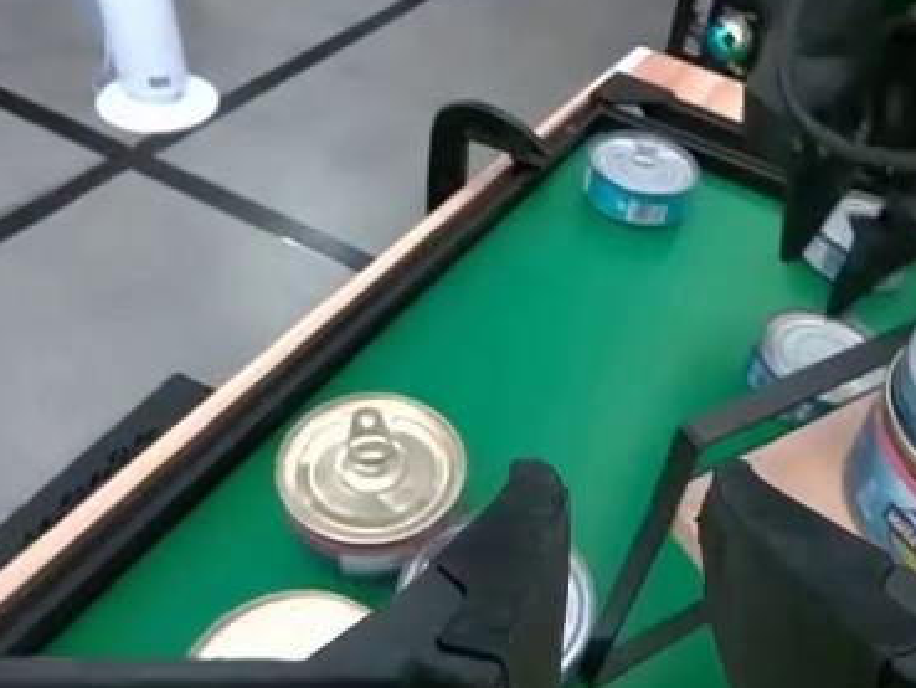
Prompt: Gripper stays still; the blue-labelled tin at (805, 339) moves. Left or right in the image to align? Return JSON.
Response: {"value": "left"}

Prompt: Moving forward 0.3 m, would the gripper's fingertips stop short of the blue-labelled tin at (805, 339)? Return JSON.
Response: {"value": true}

